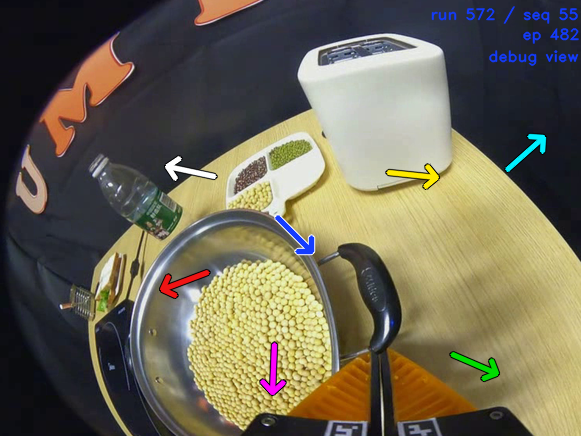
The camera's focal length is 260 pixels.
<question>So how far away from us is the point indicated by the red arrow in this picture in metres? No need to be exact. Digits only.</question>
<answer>0.28</answer>
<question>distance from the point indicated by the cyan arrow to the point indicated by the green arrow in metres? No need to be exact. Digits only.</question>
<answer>0.62</answer>
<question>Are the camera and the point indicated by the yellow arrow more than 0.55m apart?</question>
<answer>No</answer>
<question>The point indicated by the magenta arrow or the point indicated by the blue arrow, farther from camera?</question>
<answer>point indicated by the blue arrow</answer>
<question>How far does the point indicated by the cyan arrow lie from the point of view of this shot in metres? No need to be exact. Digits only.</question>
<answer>0.33</answer>
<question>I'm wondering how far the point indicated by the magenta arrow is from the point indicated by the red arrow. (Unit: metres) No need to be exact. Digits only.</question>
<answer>0.19</answer>
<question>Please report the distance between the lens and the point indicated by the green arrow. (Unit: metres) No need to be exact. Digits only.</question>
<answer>0.09</answer>
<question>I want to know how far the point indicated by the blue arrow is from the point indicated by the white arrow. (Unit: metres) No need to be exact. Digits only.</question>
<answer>0.55</answer>
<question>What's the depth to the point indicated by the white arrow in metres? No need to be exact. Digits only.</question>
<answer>0.60</answer>
